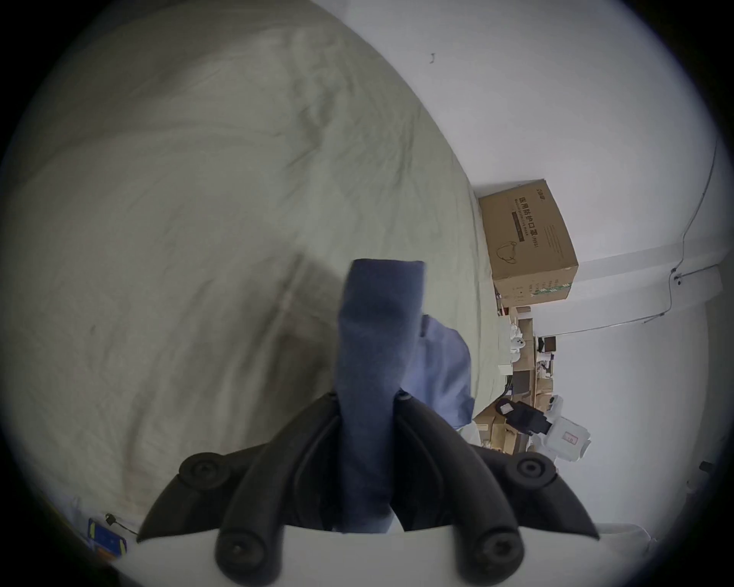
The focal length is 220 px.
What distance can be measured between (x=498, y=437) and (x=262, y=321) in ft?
5.845

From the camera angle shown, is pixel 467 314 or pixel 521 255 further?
pixel 521 255

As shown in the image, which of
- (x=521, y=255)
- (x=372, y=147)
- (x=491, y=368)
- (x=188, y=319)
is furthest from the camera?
(x=521, y=255)

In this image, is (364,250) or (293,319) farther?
(364,250)

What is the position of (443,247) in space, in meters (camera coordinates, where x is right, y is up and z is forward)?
(0.158, 0.098, 0.429)

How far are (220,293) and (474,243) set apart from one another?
0.824m

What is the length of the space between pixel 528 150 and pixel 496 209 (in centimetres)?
43.0

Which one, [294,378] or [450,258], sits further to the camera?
[450,258]

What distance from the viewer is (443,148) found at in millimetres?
706

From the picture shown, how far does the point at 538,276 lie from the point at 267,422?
1.251 meters

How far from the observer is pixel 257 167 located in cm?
13.9

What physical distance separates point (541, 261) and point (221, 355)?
4.123ft

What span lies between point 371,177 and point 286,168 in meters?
0.132

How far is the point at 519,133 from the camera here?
70.9 centimetres

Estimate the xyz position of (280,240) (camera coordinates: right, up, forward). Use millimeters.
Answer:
(-65, 41, 152)

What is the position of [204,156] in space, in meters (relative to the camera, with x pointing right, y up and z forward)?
(-0.115, 0.097, 0.104)

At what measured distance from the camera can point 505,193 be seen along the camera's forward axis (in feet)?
3.629

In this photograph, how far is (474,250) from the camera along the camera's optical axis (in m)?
0.710

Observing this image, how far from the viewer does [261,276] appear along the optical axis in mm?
138

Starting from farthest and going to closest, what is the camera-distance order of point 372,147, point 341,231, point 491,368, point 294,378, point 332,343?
point 491,368, point 372,147, point 341,231, point 332,343, point 294,378

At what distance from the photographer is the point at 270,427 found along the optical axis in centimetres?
12.2

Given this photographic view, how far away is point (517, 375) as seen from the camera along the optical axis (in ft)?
7.039

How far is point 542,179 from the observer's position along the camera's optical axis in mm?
936
